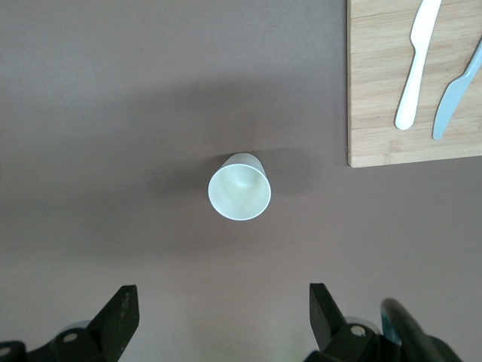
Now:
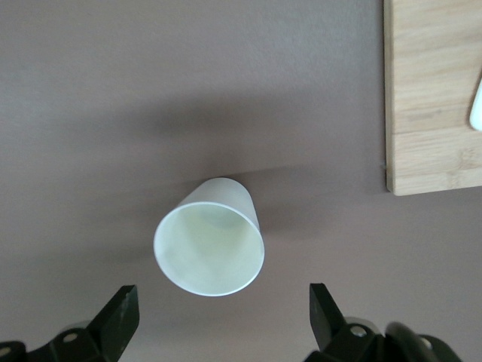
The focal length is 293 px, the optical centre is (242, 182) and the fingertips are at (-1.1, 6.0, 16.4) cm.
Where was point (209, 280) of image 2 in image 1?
[236, 212]
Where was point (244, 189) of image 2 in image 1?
[259, 161]
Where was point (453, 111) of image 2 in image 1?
[386, 117]
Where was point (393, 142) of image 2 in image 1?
[350, 133]
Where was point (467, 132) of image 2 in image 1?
[394, 130]
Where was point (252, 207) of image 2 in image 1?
[265, 171]
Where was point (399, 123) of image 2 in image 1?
[354, 122]
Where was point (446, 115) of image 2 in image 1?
[382, 119]
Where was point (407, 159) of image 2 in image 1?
[359, 145]
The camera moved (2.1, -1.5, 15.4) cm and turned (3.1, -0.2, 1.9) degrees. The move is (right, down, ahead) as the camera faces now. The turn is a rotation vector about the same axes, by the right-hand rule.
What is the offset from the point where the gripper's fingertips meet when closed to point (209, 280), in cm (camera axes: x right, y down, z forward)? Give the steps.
Match in image 1: (236, 212)
Lens distortion: small
With the camera's turn undone = (236, 212) rotated by (-3.1, 0.2, -1.9) degrees = (238, 228)
Shift in y = 228 - 280 = -52 px
Pixels from centre = 228 - 182 = 46 px
Depth = (focal length · move down - pixels from centre · move ahead) / shift = (293 · (-1.5) - 46 · 15.4) / (-52) = (-439.5 - 708.4) / (-52) = -1147.9 / (-52) = 22.1 cm
Right of the camera = (x - centre x) · depth / focal length = (209 - 242) · 22.1 / 293 = -2.5 cm
Down from the camera = (y - centre y) · depth / focal length = (280 - 182) · 22.1 / 293 = 7.4 cm
Offset = (right, down, depth) - fingertips = (-2.5, 7.4, 22.1) - (-1.1, 6.0, 16.4) = (-1.4, 1.4, 5.7) cm
Would the fingertips close on that exact spot? no
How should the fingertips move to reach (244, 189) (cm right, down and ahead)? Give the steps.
Match in image 1: (259, 161)
Lens distortion: small, but there's too little parallax to triangulate reliably
Estimated depth ≈ 26.1 cm
Right of the camera = (x - centre x) · depth / focal length = (244 - 242) · 26.1 / 293 = 0.2 cm
Down from the camera = (y - centre y) · depth / focal length = (189 - 182) · 26.1 / 293 = 0.6 cm
Offset = (right, down, depth) - fingertips = (0.2, 0.6, 26.1) - (-1.1, 6.0, 16.4) = (1.3, -5.4, 9.7) cm
Would the fingertips close on that exact spot? no
